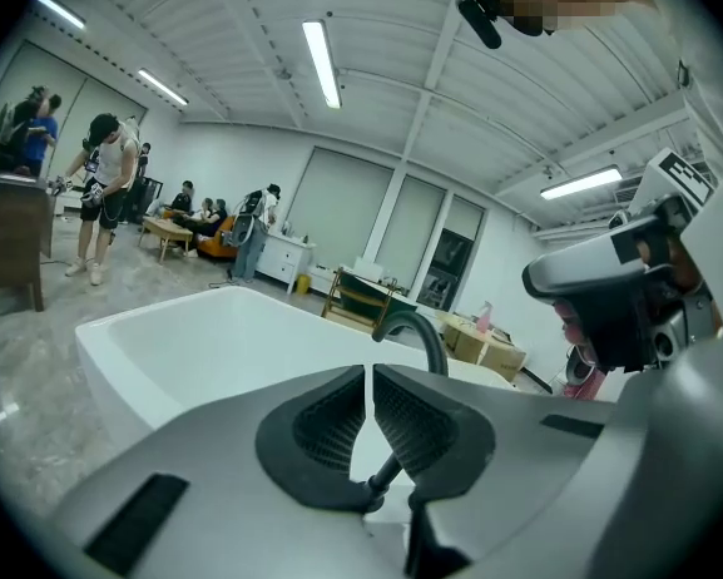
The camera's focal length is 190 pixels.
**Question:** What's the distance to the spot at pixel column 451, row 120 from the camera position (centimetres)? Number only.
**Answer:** 163.9

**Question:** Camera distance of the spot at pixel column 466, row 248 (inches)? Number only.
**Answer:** 122.5

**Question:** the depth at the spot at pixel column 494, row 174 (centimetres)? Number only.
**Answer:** 227.9

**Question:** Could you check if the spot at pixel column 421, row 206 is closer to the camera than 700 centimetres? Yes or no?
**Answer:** yes

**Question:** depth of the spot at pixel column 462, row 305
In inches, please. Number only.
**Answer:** 122.7

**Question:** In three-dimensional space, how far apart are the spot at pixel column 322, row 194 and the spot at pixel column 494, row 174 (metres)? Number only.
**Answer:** 2.869

